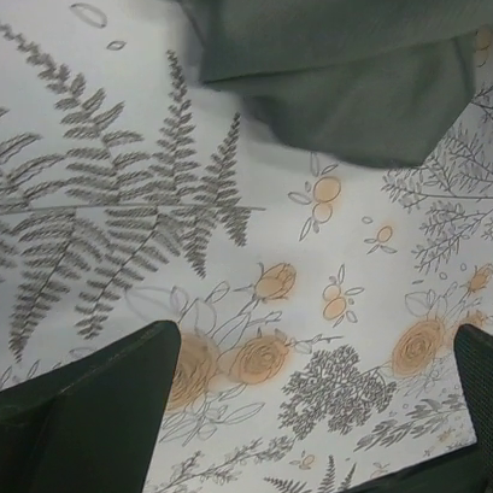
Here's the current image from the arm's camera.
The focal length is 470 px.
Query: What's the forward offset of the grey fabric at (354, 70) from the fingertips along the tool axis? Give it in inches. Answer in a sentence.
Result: It's 2.4 in.
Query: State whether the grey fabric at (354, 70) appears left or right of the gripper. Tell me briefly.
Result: Should be right.
